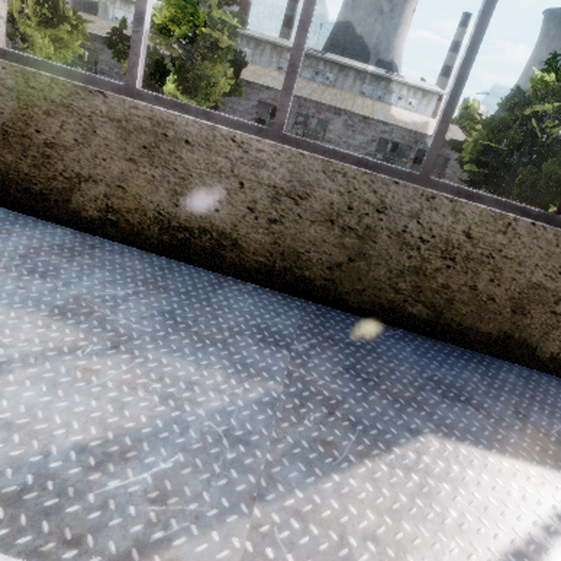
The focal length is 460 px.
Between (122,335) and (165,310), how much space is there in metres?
0.34

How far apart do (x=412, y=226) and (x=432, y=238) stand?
5.7 inches

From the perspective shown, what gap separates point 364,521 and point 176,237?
207 cm

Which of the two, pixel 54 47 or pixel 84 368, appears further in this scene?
pixel 54 47

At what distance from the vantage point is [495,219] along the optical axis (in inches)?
107

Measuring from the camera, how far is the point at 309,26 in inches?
100

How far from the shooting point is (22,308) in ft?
7.27

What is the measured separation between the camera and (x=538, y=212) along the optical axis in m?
2.72

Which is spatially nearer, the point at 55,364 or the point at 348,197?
the point at 55,364

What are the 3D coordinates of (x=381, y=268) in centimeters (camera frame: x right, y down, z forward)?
(65, -8, 293)

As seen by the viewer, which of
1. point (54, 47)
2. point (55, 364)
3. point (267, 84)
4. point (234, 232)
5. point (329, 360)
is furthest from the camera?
point (267, 84)

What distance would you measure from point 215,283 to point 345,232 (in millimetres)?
884

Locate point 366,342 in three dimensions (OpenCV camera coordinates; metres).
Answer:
(0.52, 0.37, 2.77)

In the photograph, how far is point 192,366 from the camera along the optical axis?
2.14 m

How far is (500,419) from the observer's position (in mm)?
2393

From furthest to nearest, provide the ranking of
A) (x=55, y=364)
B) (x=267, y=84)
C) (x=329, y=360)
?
(x=267, y=84) > (x=329, y=360) > (x=55, y=364)

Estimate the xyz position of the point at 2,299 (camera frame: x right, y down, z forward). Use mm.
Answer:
(-1306, 87, 2238)

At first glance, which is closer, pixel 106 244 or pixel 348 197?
pixel 348 197

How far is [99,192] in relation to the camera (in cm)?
302

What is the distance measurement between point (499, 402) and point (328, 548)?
4.98 ft

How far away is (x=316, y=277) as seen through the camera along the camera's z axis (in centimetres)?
301

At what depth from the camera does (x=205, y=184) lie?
2894 mm

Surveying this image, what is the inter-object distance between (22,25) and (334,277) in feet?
70.6
